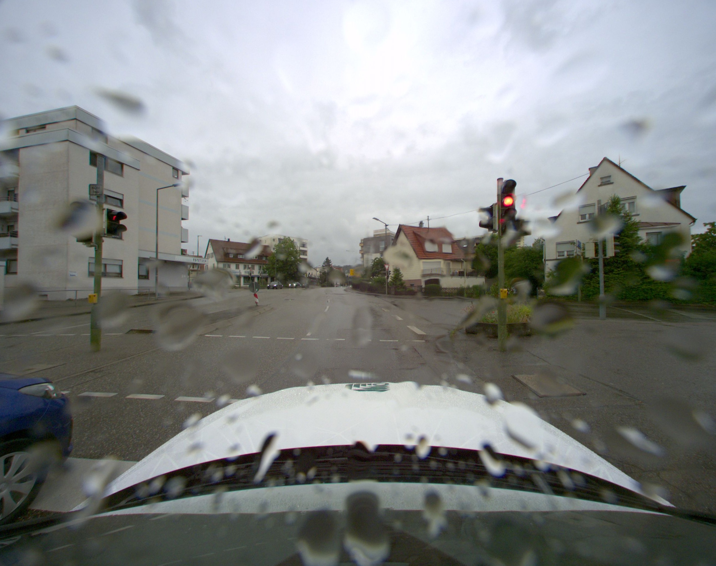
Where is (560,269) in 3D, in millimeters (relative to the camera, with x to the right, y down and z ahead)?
(16885, -1027, 22862)

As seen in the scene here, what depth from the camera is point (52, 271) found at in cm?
2021

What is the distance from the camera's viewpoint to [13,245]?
20.7m

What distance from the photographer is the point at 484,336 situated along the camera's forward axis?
22.3ft

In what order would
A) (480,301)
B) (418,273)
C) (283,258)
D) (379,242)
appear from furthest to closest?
(283,258) > (379,242) > (418,273) > (480,301)

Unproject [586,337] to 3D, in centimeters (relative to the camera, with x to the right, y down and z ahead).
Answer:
(527, 130, 631)

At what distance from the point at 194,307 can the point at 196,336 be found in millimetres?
9412

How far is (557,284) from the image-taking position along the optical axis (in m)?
20.4

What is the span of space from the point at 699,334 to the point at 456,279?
24.8 meters

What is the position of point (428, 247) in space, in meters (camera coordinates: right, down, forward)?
(8.33, -4.20, 33.92)

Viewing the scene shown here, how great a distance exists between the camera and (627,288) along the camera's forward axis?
1783 cm

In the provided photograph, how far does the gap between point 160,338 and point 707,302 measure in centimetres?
2690

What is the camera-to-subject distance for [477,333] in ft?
23.1

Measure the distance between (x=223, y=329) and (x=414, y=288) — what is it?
84.4 feet

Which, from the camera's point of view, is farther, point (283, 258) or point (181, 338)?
point (283, 258)

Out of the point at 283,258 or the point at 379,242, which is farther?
the point at 283,258

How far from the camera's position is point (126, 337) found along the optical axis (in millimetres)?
7165

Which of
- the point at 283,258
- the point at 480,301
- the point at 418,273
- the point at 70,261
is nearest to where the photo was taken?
the point at 480,301

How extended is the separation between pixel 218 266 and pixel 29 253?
164 feet

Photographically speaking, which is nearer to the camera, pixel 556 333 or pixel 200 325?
pixel 556 333

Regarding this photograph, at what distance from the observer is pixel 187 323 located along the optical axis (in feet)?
28.4

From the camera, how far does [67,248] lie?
19957 mm

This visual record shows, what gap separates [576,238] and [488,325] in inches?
851
